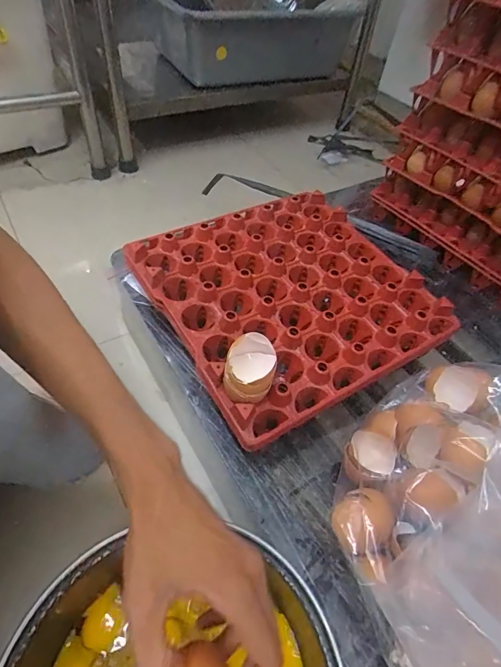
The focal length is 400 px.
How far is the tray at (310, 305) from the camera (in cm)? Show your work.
Edges: (230, 431), (450, 303)
True size ≈ 29.4 cm
Size in the image = √((450 − 230)² + (431 − 303)²) = 255 px
Depth = focal length × true size ÷ size in the image = 400 × 29.4 ÷ 255 = 46.1 cm
